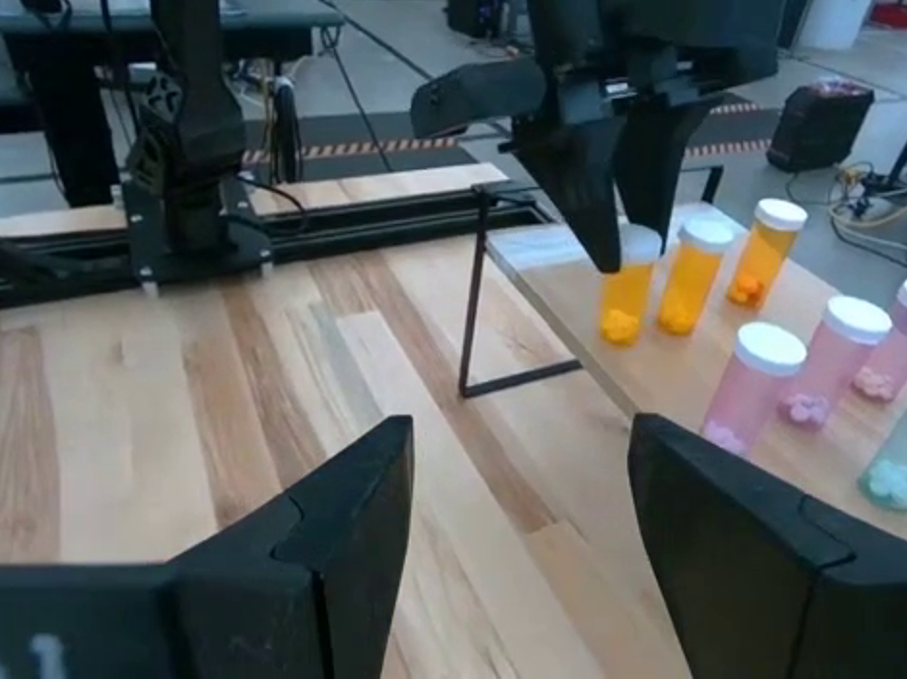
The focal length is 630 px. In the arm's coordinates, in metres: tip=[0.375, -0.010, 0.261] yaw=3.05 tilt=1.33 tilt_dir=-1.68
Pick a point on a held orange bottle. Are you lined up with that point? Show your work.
Held orange bottle: pixel (626, 296)
Spot straight below the gripper: below the image
Error right in the image ≈ 0.075 m
Error up in the image ≈ 0.197 m
Image right, in the arm's axes = (cos(yaw), sin(yaw)) = (cos(3.05), sin(3.05)) = (-0.996, 0.091)
Image up, in the arm's axes = (-sin(yaw), cos(yaw)) = (-0.091, -0.996)
Move = error right × image right + error up × image up = 0.075 × (-0.996, 0.091) + 0.197 × (-0.091, -0.996) = (-0.093, -0.189) m
Goal = tip + move = (0.375, -0.010) + (-0.093, -0.189) = (0.282, -0.199) m
Length of the move = √((-0.093)² + (-0.189)²) = 0.211 m
Lined up (within 0.02 m)? 0.211 ≥ 0.02, so no
